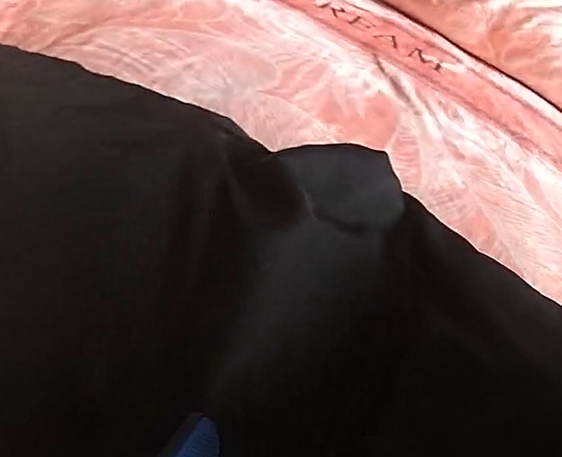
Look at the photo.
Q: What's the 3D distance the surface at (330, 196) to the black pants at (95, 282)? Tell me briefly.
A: That's roughly 4.1 in.
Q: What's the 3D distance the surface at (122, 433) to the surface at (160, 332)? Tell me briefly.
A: That's roughly 1.3 in.
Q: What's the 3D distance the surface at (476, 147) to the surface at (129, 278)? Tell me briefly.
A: That's roughly 12.5 in.
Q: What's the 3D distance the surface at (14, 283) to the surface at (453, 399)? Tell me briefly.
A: That's roughly 6.2 in.
